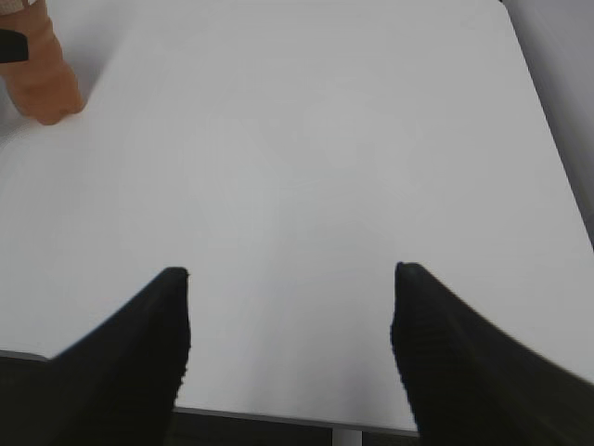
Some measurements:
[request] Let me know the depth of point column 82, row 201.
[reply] 15.4in.
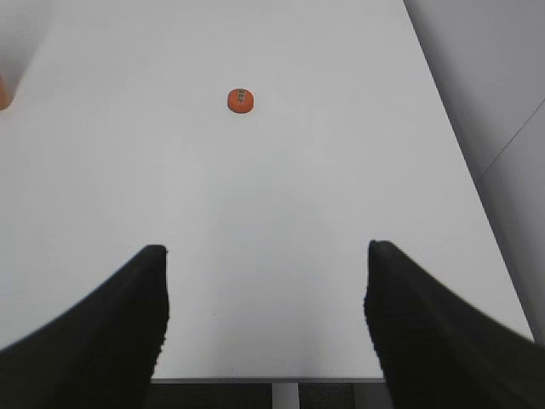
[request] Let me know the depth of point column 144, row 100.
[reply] 17.7in.
